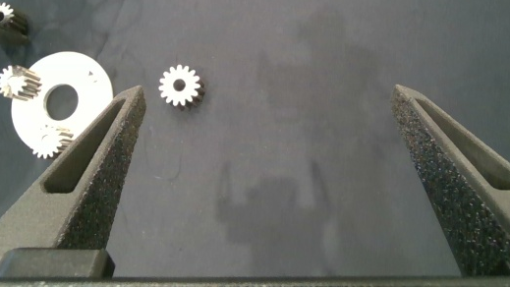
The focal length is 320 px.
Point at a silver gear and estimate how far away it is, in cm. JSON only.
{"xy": [55, 138], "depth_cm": 38.1}
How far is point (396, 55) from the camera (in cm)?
39.2
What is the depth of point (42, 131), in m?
0.385
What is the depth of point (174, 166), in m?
0.395
